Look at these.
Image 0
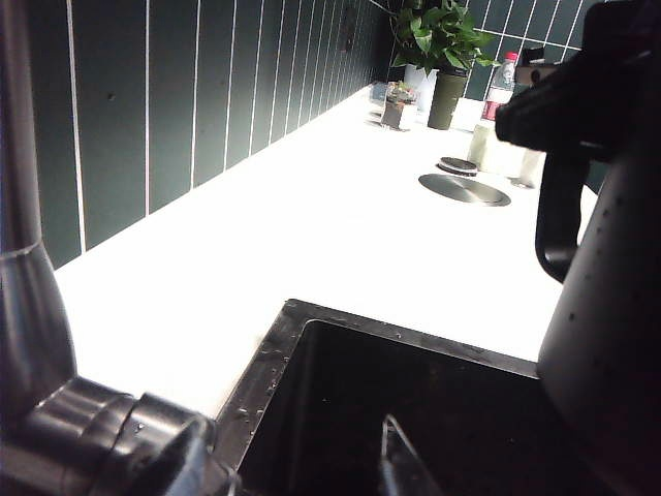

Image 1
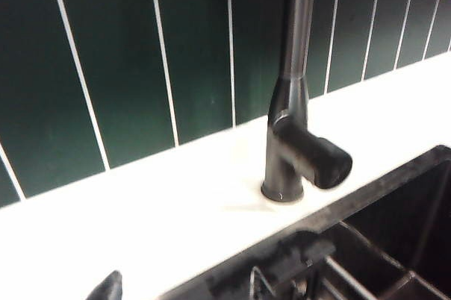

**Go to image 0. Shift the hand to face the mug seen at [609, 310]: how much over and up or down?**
Right by 0.070 m / up by 0.016 m

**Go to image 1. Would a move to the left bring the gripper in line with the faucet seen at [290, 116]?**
No

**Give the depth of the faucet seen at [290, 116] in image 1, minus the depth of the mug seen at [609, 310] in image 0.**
0.218 m

